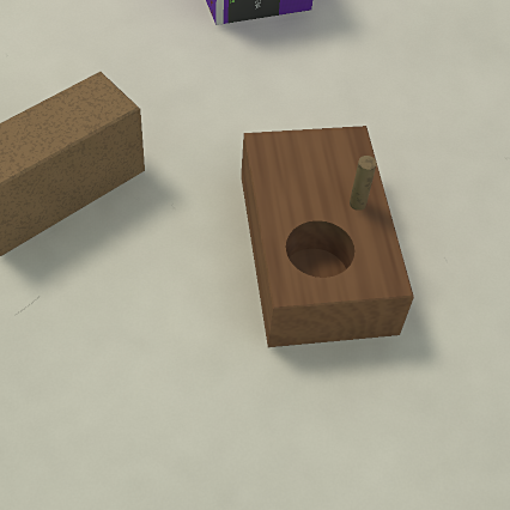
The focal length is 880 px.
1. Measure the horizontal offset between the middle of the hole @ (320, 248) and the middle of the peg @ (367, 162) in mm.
25
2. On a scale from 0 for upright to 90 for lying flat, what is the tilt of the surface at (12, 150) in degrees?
90
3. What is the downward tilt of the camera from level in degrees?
55
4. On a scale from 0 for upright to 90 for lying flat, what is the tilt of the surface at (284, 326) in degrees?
0
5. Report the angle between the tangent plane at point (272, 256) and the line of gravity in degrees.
88
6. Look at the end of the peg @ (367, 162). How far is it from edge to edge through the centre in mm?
6
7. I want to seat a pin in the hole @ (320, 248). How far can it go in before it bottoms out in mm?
17
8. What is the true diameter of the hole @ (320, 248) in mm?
24
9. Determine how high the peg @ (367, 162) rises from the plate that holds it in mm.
22
